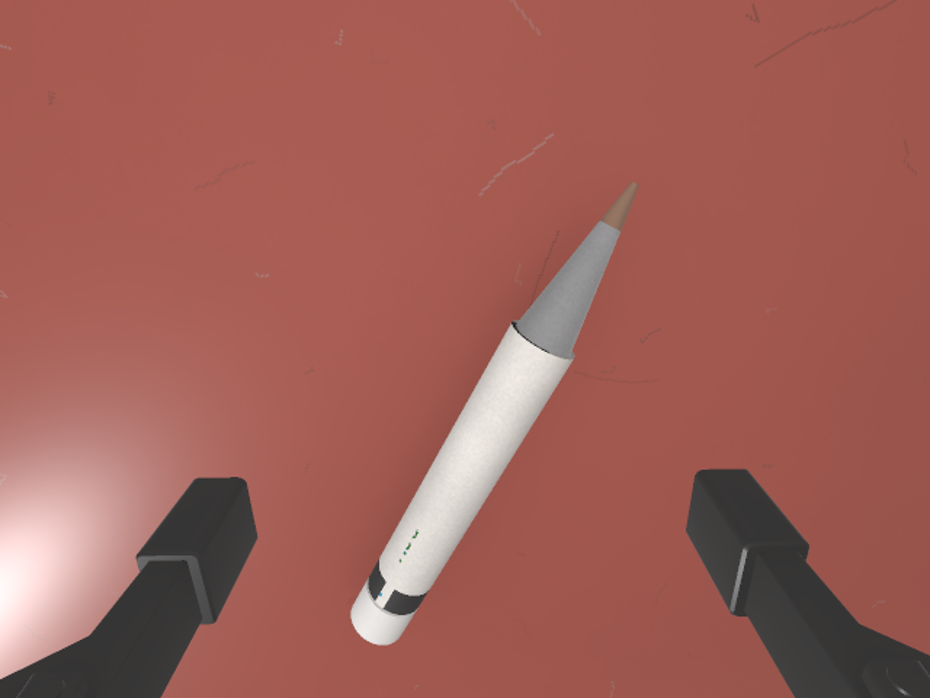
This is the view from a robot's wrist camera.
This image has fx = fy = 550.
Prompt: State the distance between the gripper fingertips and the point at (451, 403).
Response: 4.3 centimetres

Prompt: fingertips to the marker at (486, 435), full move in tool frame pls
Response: 0.4 centimetres to the right; 0.1 centimetres up; 2.6 centimetres forward

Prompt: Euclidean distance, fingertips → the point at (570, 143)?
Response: 8.4 centimetres

